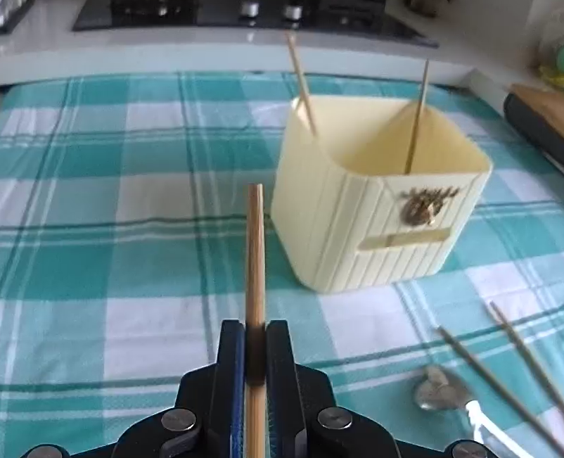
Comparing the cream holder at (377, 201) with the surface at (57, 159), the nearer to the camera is the cream holder at (377, 201).
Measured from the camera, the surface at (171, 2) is 77.5 cm away.
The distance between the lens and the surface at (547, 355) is 35.7 cm.
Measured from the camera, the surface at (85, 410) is 25.8 cm away.
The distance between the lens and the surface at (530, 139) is 69.2 cm.
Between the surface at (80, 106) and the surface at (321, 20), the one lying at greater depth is the surface at (321, 20).
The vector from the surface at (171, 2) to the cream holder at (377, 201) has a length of 70.0 cm.
